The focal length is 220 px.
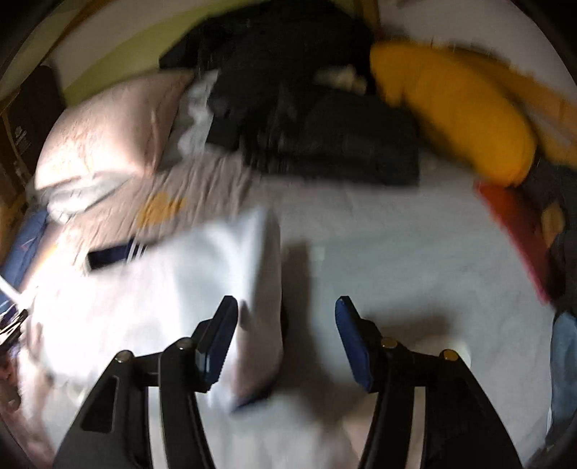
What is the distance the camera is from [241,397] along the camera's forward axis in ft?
0.42

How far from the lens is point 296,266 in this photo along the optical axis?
0.747 ft

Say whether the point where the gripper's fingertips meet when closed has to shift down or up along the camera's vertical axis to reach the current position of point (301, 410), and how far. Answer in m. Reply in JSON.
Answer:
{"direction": "down", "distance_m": 0.091}

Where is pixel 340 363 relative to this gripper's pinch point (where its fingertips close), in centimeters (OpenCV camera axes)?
(4.2, 5.8, 2.5)

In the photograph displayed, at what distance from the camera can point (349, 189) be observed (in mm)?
294

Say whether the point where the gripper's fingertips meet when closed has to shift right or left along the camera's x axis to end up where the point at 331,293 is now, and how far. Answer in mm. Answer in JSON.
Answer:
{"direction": "right", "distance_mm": 41}

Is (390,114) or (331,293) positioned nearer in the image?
(331,293)

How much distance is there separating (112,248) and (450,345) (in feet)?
1.54

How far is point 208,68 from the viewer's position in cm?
51.5

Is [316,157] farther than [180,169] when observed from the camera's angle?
No

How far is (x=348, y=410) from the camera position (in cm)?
12.7

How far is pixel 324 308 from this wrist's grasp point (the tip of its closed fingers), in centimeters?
7.2

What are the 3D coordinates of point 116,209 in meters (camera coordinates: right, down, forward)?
(-0.439, -0.089, 0.443)

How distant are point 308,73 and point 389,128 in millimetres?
300

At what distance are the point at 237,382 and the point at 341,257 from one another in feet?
0.51

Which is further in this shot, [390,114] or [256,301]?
[390,114]

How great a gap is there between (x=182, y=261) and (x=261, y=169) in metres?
0.21

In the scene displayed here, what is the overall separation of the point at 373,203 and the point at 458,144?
9.85 inches

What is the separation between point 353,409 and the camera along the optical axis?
0.415 ft

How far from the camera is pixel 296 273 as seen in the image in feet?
0.73

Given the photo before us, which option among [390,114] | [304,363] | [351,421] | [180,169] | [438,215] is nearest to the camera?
[351,421]

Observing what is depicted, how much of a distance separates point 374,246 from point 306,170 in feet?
0.51

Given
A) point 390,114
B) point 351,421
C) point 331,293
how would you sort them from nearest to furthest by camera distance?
point 351,421 → point 331,293 → point 390,114

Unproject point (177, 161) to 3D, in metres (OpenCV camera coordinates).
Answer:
(-0.292, -0.222, 0.513)

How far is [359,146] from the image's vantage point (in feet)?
0.85

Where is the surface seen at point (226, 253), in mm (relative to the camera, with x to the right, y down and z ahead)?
(-48, 8, 175)

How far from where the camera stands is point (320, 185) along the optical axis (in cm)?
31.6
